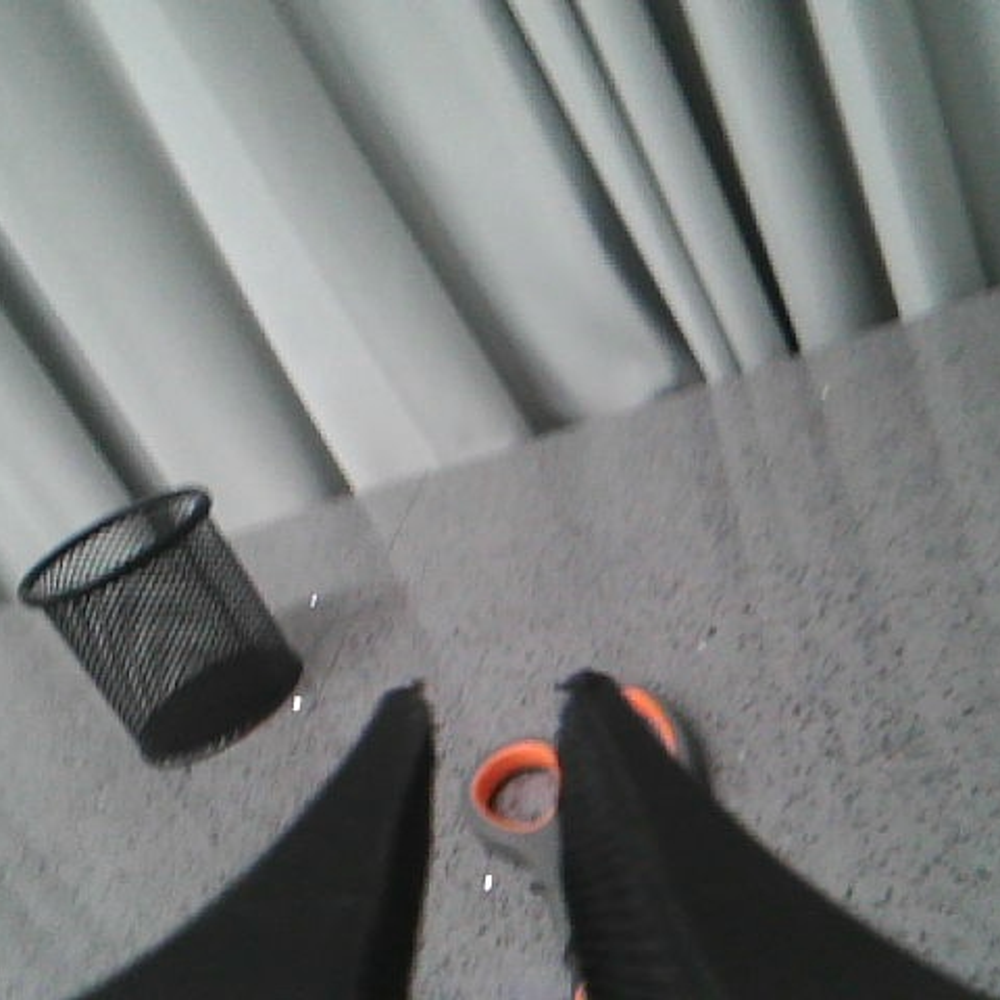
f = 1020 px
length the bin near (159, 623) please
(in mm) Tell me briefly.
The physical length of the bin near (159, 623) comes to roughly 124 mm.
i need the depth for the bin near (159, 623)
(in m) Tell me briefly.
In camera coordinates, the bin near (159, 623) has a depth of 0.442 m.
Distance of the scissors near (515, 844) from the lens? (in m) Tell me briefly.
The distance between the lens and the scissors near (515, 844) is 0.308 m.
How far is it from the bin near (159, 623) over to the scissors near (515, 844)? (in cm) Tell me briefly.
Straight-line distance, the bin near (159, 623) to the scissors near (515, 844): 20.8 cm.
